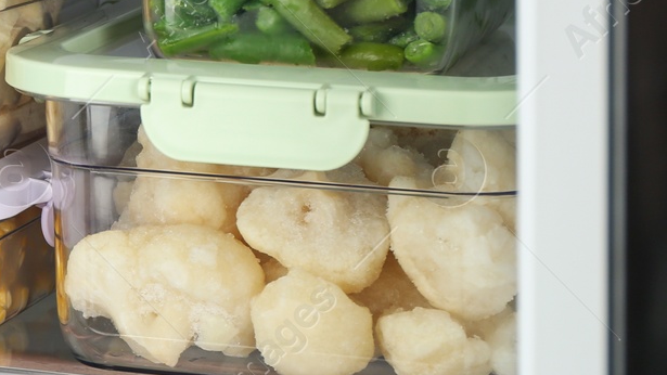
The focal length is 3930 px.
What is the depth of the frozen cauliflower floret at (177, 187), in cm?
129.9
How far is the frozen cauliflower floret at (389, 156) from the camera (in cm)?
127.1
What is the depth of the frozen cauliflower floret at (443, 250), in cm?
125.6
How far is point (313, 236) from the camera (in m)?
1.27
